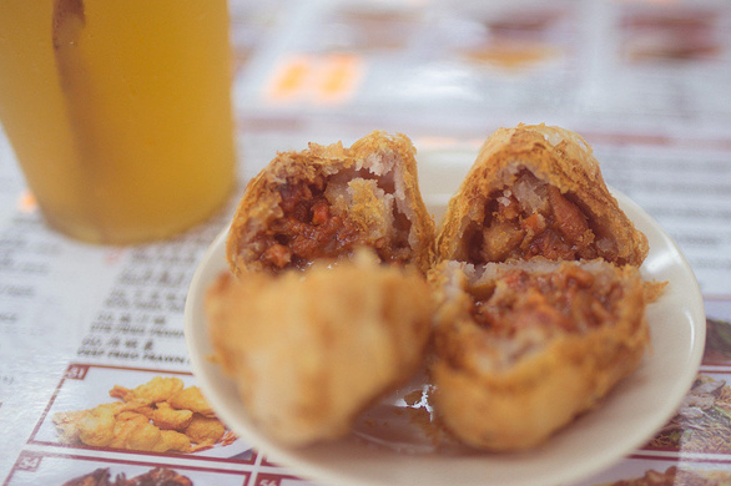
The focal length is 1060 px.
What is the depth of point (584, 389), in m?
0.30
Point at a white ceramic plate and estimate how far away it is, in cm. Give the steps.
Position in the image: (484, 467)
Opposite edges: (233, 430), (694, 378)
Span in pixels = sqrt((694 - 233)**2 + (430 - 378)**2) = 464 px
Actual span ~ 13.1 cm
Distance from the camera = focal length * actual span / span in pixels = 1060 * 13.1 / 464 = 29.9 cm
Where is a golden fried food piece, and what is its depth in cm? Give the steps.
Position in the image: (318, 340)
Opposite edges: (221, 365), (430, 310)
Span in pixels = sqrt((430 - 221)**2 + (365 - 310)**2) = 216 px
Actual span ~ 5.9 cm
Distance from the camera = focal length * actual span / span in pixels = 1060 * 5.9 / 216 = 29.0 cm
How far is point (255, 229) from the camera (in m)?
0.35
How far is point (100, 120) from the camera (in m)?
0.39
